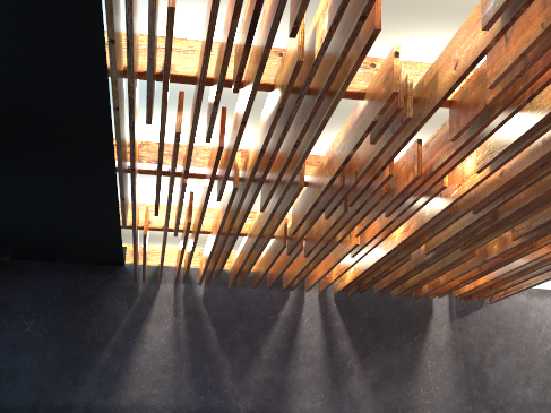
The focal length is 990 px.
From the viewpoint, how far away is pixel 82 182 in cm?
609

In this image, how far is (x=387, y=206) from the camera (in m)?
5.81

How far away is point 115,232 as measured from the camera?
7501 millimetres

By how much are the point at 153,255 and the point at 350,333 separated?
193cm

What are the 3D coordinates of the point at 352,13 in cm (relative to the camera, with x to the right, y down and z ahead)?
(27, -67, 341)

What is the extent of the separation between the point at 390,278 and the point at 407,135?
4.13 meters

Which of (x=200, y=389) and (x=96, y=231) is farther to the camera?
(x=200, y=389)

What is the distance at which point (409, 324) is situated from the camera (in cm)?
934

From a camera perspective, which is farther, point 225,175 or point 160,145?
point 225,175

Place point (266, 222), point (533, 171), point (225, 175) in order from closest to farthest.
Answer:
point (533, 171) < point (225, 175) < point (266, 222)

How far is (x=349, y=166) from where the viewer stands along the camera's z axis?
5554mm

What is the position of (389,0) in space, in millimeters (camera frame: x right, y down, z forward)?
(537, -969, 4587)

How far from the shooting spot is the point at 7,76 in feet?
14.2

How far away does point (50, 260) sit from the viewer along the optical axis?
899cm

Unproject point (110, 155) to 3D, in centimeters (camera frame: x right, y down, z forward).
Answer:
(-89, -28, 548)

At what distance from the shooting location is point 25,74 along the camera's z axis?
14.1 ft

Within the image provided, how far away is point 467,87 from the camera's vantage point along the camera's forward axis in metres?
4.30

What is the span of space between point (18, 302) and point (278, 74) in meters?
5.38

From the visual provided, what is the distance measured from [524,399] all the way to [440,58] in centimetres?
604

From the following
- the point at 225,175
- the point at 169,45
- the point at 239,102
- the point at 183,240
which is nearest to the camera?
the point at 169,45

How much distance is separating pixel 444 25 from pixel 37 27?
6.66ft

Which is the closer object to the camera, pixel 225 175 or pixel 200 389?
pixel 225 175

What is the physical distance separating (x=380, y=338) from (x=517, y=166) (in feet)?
14.8
